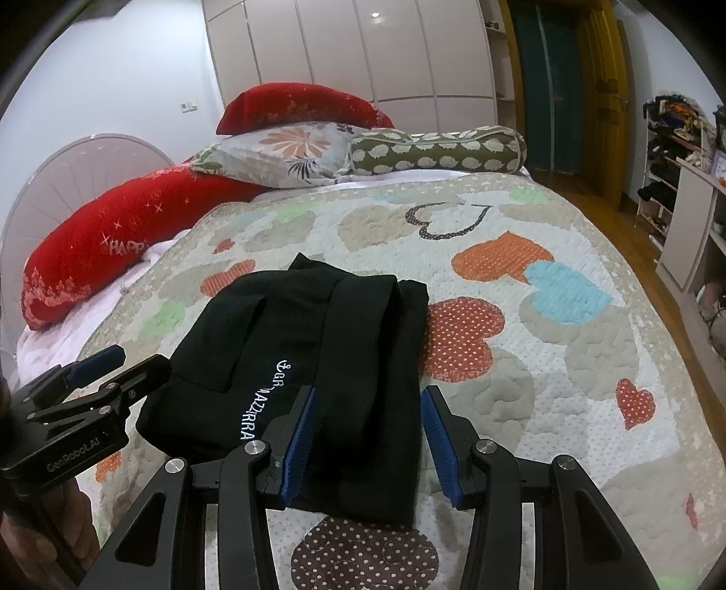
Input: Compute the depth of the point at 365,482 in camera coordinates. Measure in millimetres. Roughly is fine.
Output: 125 mm
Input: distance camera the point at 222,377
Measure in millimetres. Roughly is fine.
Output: 167 mm
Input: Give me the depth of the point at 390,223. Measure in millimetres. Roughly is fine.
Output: 375 mm
